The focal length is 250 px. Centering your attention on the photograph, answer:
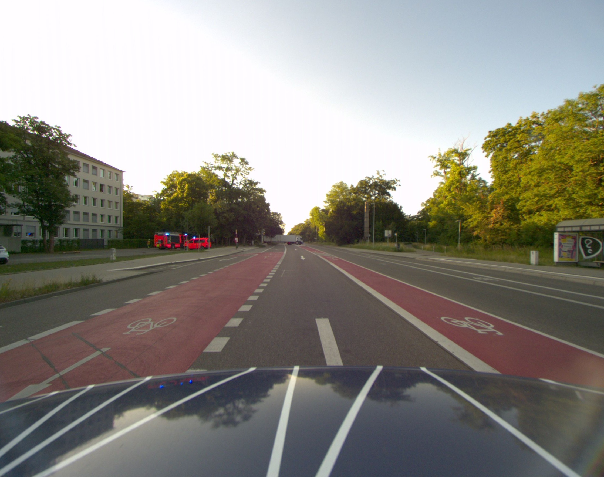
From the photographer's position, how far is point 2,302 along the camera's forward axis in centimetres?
626

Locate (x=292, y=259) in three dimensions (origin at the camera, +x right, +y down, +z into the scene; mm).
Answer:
(-869, 1813, 20742)

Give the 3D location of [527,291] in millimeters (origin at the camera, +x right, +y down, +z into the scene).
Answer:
(7764, 1847, 8599)

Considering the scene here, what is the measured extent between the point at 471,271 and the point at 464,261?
6987mm

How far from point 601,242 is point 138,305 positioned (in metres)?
23.7

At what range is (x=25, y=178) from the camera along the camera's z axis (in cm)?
2369

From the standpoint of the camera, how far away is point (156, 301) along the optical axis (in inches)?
275

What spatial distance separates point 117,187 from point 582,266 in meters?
72.2

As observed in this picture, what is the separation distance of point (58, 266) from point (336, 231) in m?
55.5

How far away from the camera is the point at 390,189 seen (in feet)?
233

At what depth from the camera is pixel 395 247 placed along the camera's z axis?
120 ft

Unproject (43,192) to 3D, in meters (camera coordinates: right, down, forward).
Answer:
(-30.98, -5.44, 28.91)

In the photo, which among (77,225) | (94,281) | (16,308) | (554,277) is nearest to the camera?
(16,308)

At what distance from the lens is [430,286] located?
925cm

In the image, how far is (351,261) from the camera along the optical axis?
19.5 metres

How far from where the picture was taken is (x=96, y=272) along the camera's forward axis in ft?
41.0

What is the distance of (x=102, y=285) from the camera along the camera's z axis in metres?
9.47

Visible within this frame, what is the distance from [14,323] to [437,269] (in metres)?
17.4

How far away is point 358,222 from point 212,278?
193 ft

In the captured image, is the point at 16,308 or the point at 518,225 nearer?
the point at 16,308

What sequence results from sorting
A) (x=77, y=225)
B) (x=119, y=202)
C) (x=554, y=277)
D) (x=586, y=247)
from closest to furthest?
1. (x=554, y=277)
2. (x=586, y=247)
3. (x=77, y=225)
4. (x=119, y=202)

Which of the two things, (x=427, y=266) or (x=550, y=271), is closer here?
(x=550, y=271)

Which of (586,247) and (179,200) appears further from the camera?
(179,200)
